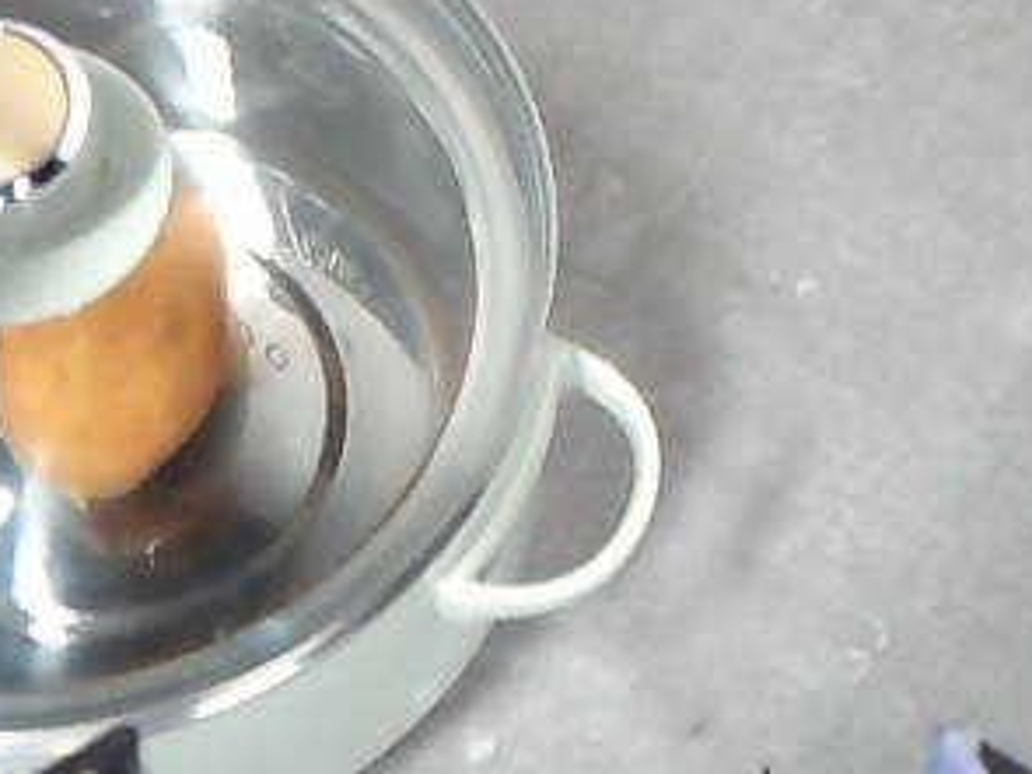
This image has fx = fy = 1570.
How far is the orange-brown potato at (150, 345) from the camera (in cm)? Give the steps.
Physical size ≈ 6.8 cm
Edge pixels: (11, 450), (226, 289)
Apparent size = √((226 - 11)² + (450 - 289)²) = 269 px
Distance from the camera = focal length · physical size / apparent size = 1570 · 6.8 / 269 = 39.7 cm
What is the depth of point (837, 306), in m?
0.533
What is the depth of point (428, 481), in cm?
35.8
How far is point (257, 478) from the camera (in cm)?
45.1
